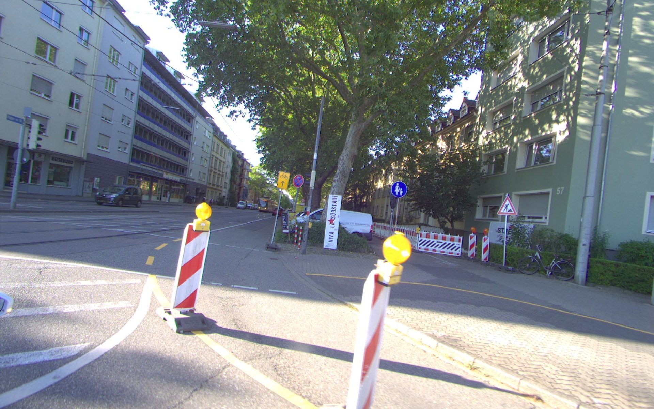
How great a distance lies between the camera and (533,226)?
53.4ft

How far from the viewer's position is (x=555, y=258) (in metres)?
12.6

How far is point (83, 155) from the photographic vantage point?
100 feet

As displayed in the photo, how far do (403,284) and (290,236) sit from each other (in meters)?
7.59

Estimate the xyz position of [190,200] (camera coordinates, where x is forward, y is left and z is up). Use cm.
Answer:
(5790, 2371, 212)

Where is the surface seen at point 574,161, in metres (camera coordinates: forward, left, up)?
(15.21, -11.15, 2.26)

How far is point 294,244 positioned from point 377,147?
9065mm

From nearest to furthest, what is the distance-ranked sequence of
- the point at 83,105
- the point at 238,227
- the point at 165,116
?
the point at 238,227 → the point at 83,105 → the point at 165,116

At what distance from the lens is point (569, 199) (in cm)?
1521

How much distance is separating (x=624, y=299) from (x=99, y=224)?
18.2 meters

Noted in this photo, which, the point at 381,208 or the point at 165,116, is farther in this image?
the point at 381,208

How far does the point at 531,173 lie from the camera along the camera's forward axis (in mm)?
18008

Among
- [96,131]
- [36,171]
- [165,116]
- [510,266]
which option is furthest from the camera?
[165,116]

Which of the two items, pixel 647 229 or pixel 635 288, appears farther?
pixel 647 229

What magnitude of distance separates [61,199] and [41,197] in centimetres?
140

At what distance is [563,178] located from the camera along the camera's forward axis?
15752 millimetres

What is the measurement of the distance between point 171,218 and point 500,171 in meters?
22.9

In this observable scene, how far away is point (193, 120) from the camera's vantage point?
57356 millimetres

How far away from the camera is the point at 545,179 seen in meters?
16.9

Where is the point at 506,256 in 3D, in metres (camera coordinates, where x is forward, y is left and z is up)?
(14.22, -7.54, -1.74)

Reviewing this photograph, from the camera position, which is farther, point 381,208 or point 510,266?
point 381,208

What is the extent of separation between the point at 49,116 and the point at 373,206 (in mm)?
46789

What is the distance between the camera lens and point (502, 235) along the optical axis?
18390 millimetres
